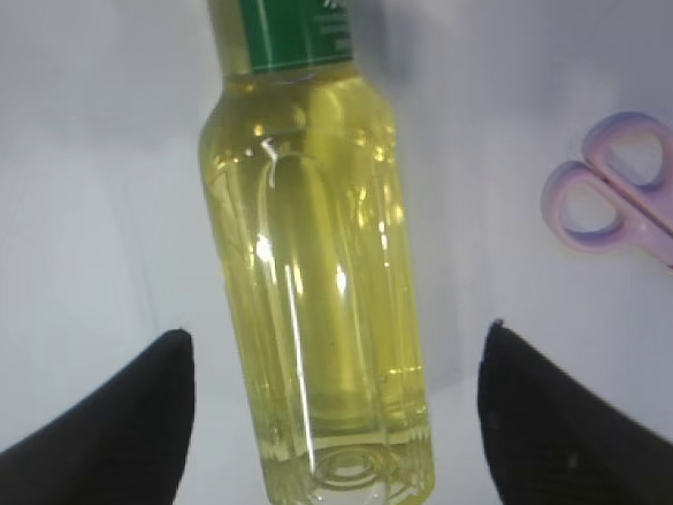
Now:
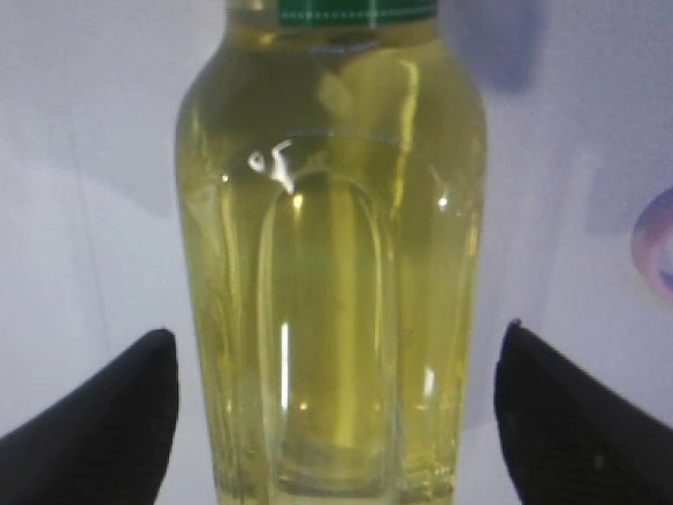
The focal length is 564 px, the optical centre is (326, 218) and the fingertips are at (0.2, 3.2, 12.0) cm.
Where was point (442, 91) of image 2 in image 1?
[362, 101]
